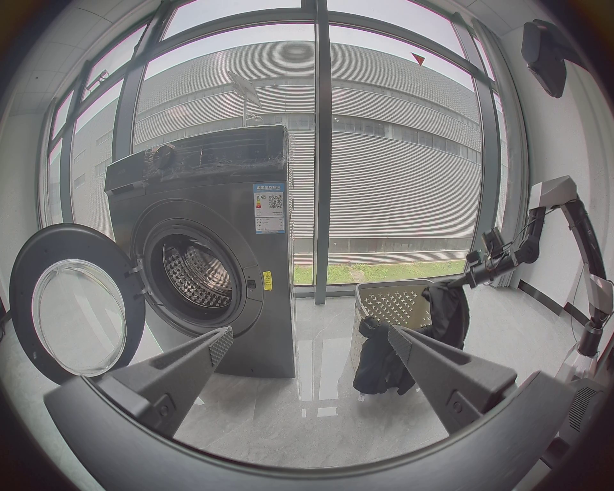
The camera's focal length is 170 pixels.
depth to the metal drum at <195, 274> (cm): 54
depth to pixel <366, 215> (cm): 103
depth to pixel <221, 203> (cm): 34
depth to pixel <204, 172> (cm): 31
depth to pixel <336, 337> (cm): 78
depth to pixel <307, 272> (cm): 113
